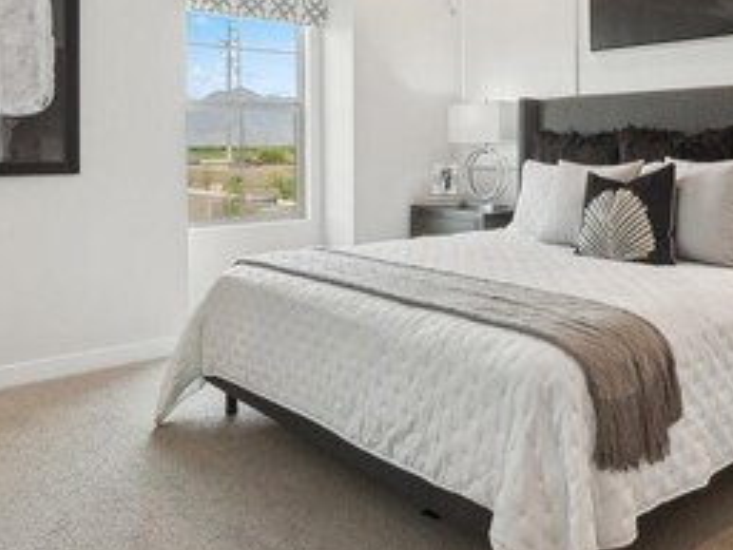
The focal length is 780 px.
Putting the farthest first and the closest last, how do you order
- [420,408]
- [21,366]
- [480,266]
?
1. [21,366]
2. [480,266]
3. [420,408]

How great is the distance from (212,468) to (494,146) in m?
2.91

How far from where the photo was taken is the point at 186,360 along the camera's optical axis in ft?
10.5

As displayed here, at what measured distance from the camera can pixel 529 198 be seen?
12.6ft

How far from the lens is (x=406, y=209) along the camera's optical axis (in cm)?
515

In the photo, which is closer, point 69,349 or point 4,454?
point 4,454

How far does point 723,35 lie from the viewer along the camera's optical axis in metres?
3.52

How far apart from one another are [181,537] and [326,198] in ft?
9.82

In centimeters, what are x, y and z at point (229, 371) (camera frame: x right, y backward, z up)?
(-48, -305, -33)

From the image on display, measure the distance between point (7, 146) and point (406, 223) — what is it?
2429mm

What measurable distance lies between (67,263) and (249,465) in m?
1.65

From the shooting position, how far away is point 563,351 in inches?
74.2

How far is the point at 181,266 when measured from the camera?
430cm

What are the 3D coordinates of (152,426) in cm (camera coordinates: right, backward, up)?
(-81, -328, -55)

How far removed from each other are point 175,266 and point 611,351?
2.85 m

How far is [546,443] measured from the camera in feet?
6.02

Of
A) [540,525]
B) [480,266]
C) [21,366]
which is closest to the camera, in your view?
[540,525]

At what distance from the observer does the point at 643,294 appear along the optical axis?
2363mm

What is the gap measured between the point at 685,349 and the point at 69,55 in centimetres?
307

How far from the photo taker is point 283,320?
9.05ft

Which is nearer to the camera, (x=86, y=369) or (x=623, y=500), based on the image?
(x=623, y=500)

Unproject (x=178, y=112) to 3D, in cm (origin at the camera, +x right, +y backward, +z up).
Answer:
(-97, -414, 88)

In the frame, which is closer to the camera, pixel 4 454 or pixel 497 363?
pixel 497 363
